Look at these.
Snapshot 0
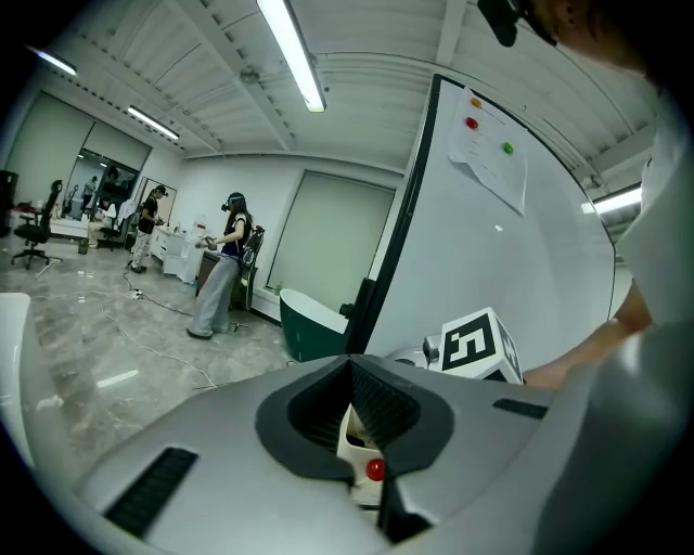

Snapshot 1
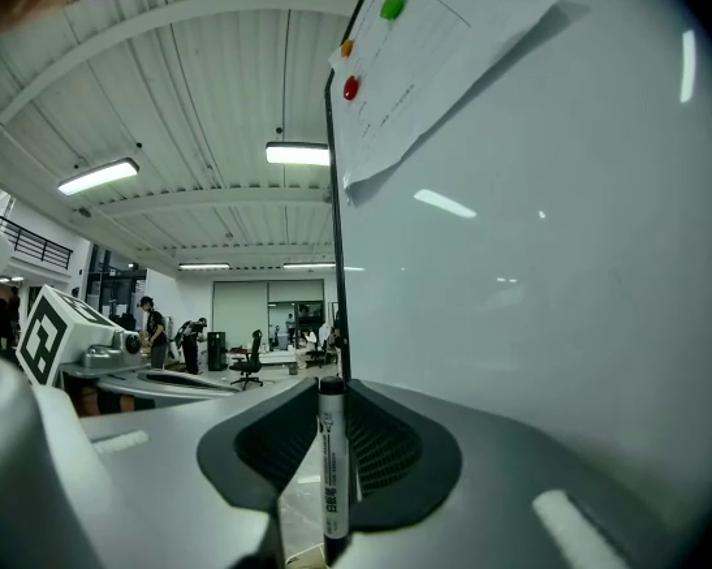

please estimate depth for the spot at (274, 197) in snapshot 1 The camera is 2.07 meters from the spot at (274, 197) in snapshot 1.
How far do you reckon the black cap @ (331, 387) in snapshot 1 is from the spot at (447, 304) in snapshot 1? Looks like 0.07 meters.
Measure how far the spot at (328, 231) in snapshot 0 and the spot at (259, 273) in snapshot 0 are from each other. Roughly 1.29 meters in a straight line.
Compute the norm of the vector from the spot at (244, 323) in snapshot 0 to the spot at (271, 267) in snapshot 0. Around 0.95 meters, point to point.
